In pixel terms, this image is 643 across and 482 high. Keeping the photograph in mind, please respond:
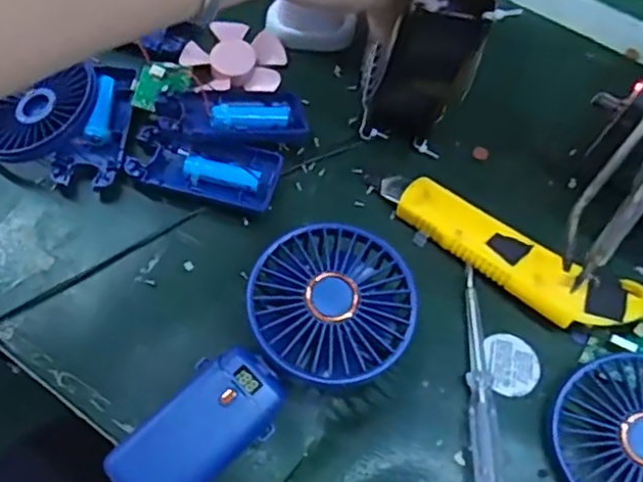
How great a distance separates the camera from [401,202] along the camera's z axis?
16.59 inches

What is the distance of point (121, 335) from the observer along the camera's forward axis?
1.248ft

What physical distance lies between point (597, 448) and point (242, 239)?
0.723ft

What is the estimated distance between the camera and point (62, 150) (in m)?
0.412

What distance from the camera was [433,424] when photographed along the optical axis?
1.226 ft

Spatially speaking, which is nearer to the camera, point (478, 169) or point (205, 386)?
point (205, 386)

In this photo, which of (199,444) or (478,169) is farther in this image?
(478,169)

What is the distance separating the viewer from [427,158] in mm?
450

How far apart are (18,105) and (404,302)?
0.904 feet

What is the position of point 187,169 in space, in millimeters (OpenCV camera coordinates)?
(-84, -45, 415)

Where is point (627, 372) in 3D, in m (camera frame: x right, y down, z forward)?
(0.160, 0.070, 0.386)

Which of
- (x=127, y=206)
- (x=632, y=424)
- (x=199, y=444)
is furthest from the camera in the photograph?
(x=127, y=206)

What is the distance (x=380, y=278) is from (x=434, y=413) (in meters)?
0.078

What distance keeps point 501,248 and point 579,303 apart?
0.049 meters

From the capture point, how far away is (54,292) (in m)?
0.385

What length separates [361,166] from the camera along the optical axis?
442 millimetres

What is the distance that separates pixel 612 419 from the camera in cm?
37.7

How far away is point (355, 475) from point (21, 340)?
199mm

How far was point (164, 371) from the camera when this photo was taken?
37.3 centimetres

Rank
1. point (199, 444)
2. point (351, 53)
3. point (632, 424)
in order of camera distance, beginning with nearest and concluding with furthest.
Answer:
point (199, 444) → point (632, 424) → point (351, 53)

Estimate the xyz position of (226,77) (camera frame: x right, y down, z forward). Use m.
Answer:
(-0.065, -0.111, 0.452)

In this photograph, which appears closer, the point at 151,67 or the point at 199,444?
the point at 199,444

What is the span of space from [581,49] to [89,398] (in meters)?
0.390
